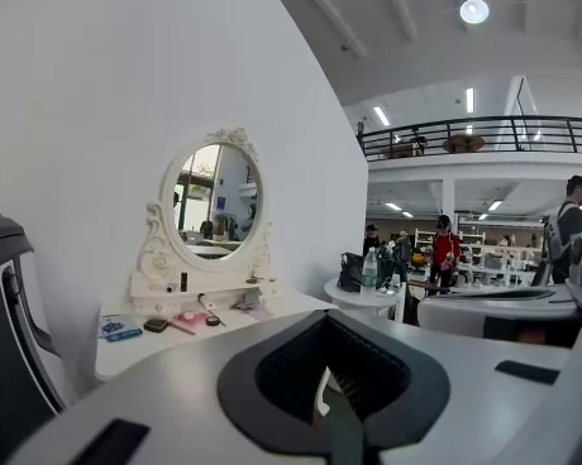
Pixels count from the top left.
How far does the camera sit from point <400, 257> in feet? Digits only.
4.1

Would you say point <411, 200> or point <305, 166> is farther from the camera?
point <411, 200>

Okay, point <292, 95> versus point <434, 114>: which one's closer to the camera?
point <292, 95>

